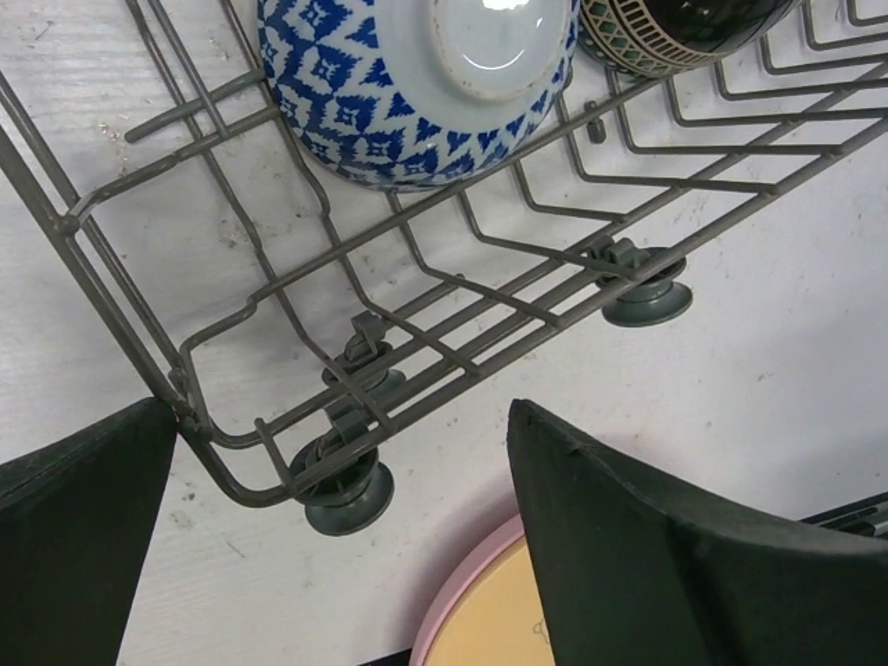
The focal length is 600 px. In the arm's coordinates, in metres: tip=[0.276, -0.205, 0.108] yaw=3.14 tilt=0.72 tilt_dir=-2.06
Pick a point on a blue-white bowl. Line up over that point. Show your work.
Blue-white bowl: at (418, 82)
Where the gripper would land: (254, 321)
Offset right in the image ≈ 0.033 m
Offset up in the image ≈ 0.080 m
Image right, in the arm's axes = (cos(yaw), sin(yaw)) = (cos(3.14), sin(3.14)) = (-1.000, 0.002)
Image up, in the arm's axes = (-sin(yaw), cos(yaw)) = (-0.002, -1.000)
Move = offset right · image right + offset up · image up = 0.033 · (-1.000, 0.002) + 0.080 · (-0.002, -1.000) = (-0.033, -0.080) m
Goal = tip + move = (0.276, -0.205) + (-0.033, -0.080) = (0.243, -0.285) m
Distance to move = √((-0.033)² + (-0.080)²) = 0.087 m
Lined up to begin with (within 0.02 m)? 0.087 ≥ 0.02, so no
